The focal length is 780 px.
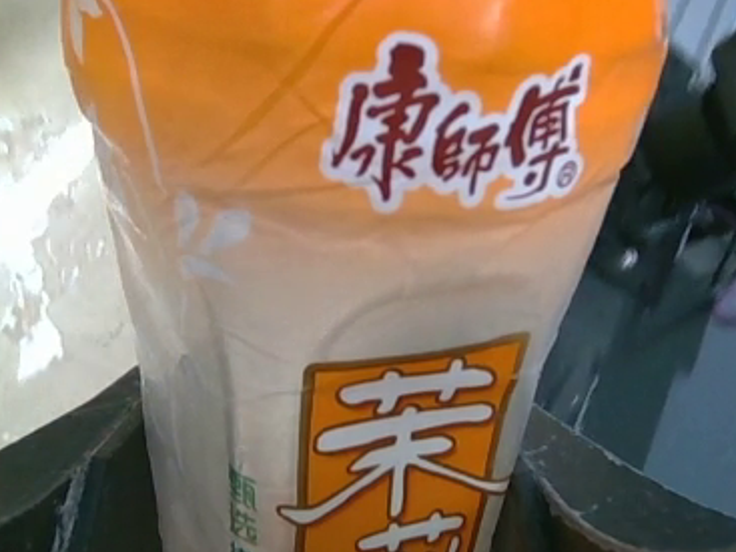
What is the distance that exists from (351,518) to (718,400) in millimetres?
463

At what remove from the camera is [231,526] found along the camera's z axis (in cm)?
8.3

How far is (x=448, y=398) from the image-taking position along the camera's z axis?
75 mm

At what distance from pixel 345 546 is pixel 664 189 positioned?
45.3 cm

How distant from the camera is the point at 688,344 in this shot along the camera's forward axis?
1.590ft

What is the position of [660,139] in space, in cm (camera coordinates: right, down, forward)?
(18.1, -8.5, 47.8)

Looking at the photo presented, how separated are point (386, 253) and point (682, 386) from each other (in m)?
0.455

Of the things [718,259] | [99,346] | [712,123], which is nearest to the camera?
[99,346]

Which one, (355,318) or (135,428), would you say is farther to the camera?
(135,428)

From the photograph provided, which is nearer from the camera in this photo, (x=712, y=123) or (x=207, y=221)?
(x=207, y=221)

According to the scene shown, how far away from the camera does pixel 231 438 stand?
76 millimetres

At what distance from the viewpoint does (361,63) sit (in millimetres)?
55

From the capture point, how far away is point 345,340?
0.069 m

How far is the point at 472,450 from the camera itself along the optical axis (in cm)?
8.0

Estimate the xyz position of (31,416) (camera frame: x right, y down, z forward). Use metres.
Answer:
(-0.133, 0.055, 0.311)

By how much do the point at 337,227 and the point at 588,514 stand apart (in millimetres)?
36

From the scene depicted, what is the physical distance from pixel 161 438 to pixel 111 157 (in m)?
0.036

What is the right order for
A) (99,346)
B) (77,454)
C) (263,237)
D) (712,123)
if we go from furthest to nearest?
1. (712,123)
2. (99,346)
3. (77,454)
4. (263,237)

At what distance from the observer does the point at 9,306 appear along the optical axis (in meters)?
0.317

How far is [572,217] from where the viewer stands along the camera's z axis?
0.223 feet

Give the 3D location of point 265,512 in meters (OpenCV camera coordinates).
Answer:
(-0.010, 0.023, 0.079)

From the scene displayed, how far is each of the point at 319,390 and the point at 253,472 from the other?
1.3cm

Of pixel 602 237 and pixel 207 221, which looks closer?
pixel 207 221
